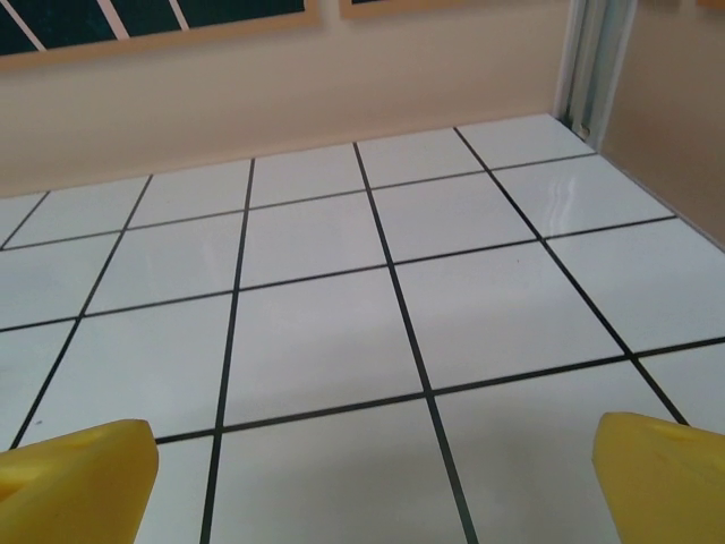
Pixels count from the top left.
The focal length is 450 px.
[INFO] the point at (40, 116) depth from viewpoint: 41.7 centimeters.
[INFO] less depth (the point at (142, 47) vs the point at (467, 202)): The point at (467, 202).
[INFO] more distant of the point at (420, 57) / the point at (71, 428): The point at (420, 57).
